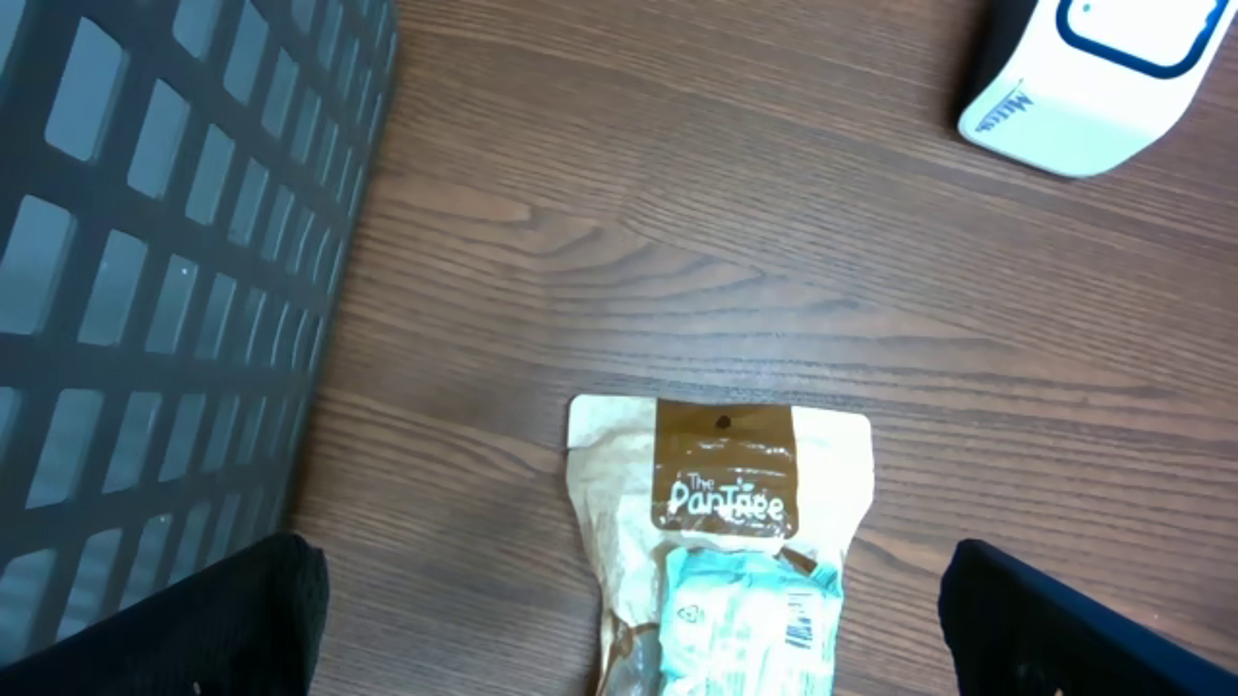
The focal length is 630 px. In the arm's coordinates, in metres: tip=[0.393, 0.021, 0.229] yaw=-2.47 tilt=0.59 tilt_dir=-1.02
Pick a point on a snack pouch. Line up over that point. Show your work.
Snack pouch: at (720, 492)
Where the gripper would land: (584, 473)
Error right in the image: about 0.064 m
Error up in the image: about -0.008 m
Image right, in the arm's axes = (cos(yaw), sin(yaw)) = (cos(-2.47), sin(-2.47)) = (-0.783, -0.622)
Image up, in the arm's axes = (-sin(yaw), cos(yaw)) = (0.622, -0.783)
Move = error right * image right + error up * image up = 0.064 * (-0.783, -0.622) + (-0.008) * (0.622, -0.783) = (-0.055, -0.034) m
Goal = tip + move = (0.393, 0.021) + (-0.055, -0.034) = (0.338, -0.013) m
Distance to move = sqrt((-0.055)^2 + (-0.034)^2) = 0.065 m
Lined up before moving (within 0.02 m)? 0.065 >= 0.02, so no
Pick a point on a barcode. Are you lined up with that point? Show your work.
Barcode: at (797, 598)
Where the gripper would land: (584, 473)
Error right in the image: about 0.093 m
Error up in the image: about -0.051 m
Image right, in the arm's axes = (cos(yaw), sin(yaw)) = (cos(-2.47), sin(-2.47)) = (-0.783, -0.622)
Image up, in the arm's axes = (-sin(yaw), cos(yaw)) = (0.622, -0.783)
Move = error right * image right + error up * image up = 0.093 * (-0.783, -0.622) + (-0.051) * (0.622, -0.783) = (-0.105, -0.018) m
Goal = tip + move = (0.393, 0.021) + (-0.105, -0.018) = (0.288, 0.003) m
Distance to move = sqrt((-0.105)^2 + (-0.018)^2) = 0.107 m
Lined up (within 0.02 m)? 0.107 >= 0.02, so no
